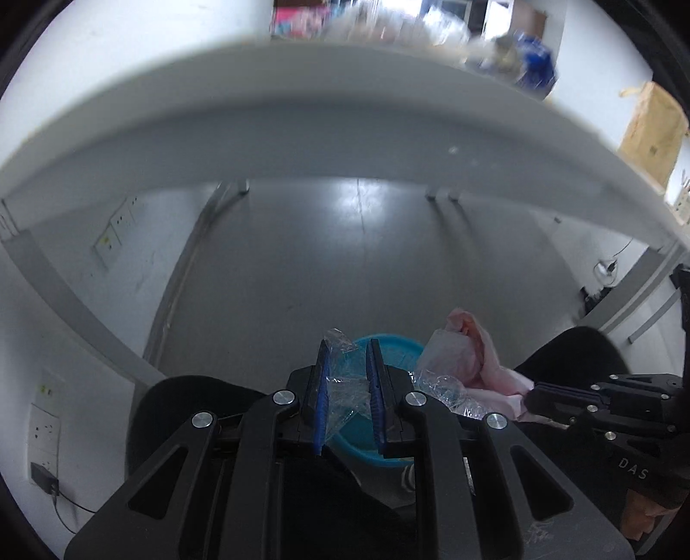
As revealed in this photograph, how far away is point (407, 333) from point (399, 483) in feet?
1.533

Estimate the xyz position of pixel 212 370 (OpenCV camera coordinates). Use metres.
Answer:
(-0.406, 0.256, 0.699)

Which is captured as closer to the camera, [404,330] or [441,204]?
[404,330]

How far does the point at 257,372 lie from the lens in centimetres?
71.7

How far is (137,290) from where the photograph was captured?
62.8 cm

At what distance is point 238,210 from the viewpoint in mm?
1181

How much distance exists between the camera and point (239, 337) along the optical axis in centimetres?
78.0

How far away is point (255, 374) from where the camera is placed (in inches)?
28.01

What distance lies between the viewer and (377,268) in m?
1.003

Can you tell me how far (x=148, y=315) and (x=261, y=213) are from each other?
69.9cm

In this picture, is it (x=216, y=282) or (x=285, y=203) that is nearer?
(x=216, y=282)

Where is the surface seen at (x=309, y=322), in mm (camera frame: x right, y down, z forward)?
(-120, 118, 836)

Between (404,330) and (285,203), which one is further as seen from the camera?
(285,203)

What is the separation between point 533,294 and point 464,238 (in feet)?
1.399

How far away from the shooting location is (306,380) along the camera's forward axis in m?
0.086

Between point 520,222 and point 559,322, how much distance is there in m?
0.722

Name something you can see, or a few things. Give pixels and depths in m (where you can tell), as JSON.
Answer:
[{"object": "blue basket", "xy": [388, 349], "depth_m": 0.544}, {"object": "crumpled clear plastic wrap", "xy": [341, 388]}, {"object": "brown paper bag", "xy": [651, 125]}]

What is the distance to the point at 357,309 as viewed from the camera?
34.65 inches
